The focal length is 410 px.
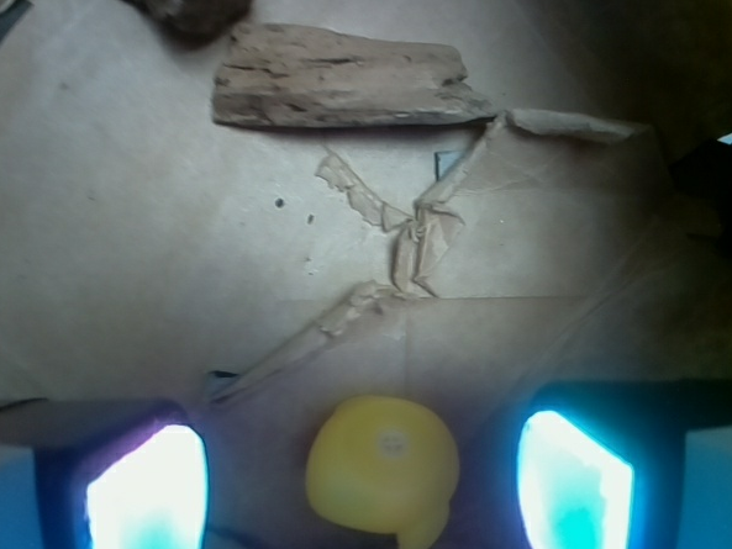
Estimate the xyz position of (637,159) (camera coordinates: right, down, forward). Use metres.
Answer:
(0.072, -0.030, 0.106)

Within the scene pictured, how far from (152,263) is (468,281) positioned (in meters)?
0.08

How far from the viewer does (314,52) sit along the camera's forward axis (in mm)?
84

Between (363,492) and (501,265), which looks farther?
(501,265)

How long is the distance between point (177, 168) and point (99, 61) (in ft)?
0.10

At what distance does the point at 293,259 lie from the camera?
101 millimetres

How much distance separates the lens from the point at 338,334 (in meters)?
0.10

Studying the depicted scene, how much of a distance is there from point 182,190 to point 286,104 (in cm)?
3.2

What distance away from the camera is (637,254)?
112mm

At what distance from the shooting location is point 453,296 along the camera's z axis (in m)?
0.11

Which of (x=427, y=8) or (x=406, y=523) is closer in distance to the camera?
(x=406, y=523)

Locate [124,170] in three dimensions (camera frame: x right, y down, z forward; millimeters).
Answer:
(-57, -24, 91)

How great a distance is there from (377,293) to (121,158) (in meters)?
0.07

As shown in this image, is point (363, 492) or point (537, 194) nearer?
point (363, 492)

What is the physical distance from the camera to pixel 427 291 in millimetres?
106

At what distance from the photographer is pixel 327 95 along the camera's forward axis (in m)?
0.09

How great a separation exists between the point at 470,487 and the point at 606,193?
89mm

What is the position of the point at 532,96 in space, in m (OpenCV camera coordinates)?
(0.045, -0.048, 0.110)

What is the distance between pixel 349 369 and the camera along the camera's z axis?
104 millimetres

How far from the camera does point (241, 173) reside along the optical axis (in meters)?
0.10

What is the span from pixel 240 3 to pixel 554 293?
0.10m
